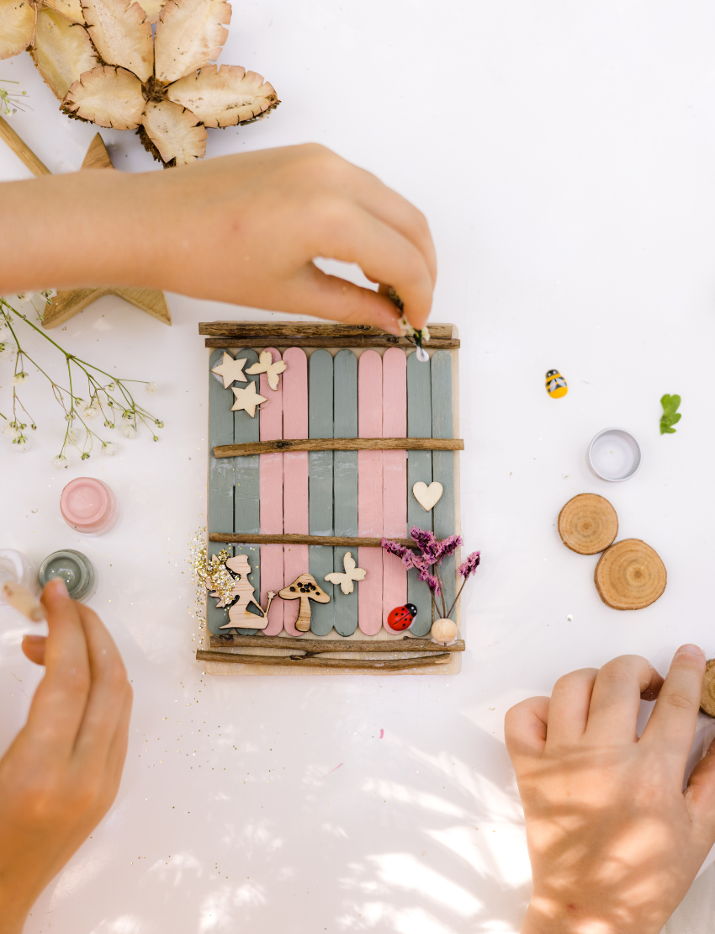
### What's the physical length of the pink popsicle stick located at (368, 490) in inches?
about 4.5 in

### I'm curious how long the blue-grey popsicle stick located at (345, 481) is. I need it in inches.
about 4.5 in

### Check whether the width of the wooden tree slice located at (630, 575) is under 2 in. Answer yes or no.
yes

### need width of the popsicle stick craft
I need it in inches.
about 3.9 in

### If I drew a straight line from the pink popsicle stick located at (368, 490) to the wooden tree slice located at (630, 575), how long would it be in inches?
about 4.4 in

